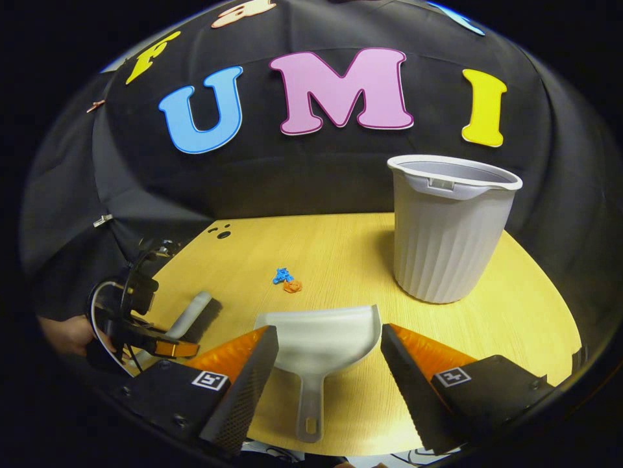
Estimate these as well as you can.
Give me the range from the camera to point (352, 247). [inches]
About 20.9 in
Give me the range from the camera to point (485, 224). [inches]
About 8.0 in
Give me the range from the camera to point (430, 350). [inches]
About 3.5 in
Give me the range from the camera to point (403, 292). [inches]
About 14.3 in
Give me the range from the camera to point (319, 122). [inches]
About 18.5 in
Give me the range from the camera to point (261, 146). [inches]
About 21.3 in
